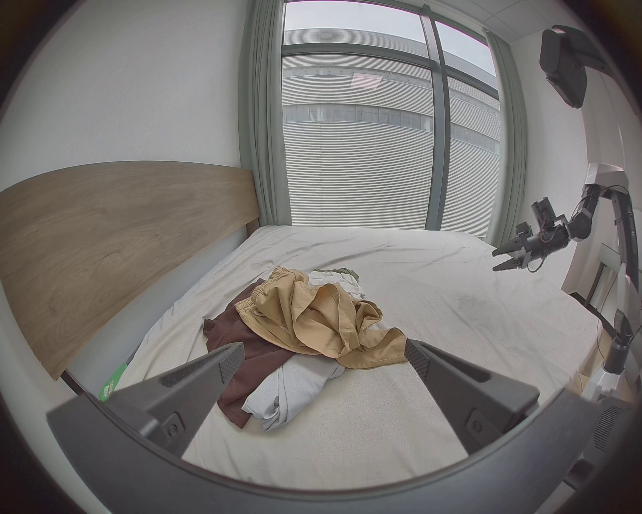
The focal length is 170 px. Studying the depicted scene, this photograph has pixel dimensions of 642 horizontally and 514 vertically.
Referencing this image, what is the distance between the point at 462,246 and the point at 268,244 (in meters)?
1.313

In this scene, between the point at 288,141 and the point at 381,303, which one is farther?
the point at 288,141

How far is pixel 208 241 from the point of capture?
0.732 m

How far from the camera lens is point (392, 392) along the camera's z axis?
0.273 meters

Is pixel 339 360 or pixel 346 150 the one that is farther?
pixel 346 150

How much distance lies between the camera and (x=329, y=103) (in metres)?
1.150

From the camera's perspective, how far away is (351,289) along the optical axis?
531 millimetres

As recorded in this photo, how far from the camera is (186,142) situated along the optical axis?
0.577 meters

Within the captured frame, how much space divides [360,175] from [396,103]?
750mm

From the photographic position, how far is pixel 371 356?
35.0cm

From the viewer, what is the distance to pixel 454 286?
0.591m

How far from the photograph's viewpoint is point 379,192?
1.425 meters

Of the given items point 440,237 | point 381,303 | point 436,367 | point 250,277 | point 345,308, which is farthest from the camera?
point 440,237

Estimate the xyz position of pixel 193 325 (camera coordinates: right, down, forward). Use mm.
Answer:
(-358, 191, 397)

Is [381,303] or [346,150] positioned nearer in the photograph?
[381,303]

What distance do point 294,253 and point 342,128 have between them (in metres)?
1.143

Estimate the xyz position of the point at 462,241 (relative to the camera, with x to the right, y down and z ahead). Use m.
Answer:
(1.118, -0.125, 1.131)

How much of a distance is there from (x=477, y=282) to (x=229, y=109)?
1.796 metres

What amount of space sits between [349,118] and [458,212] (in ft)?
4.317

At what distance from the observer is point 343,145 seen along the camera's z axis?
4.222ft

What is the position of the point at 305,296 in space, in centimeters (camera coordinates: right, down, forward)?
(-3.4, 8.6, 36.5)

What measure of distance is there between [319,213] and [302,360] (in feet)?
4.335

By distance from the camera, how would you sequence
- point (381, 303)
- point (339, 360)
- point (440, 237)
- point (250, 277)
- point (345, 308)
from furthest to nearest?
point (440, 237) > point (250, 277) > point (381, 303) > point (345, 308) > point (339, 360)
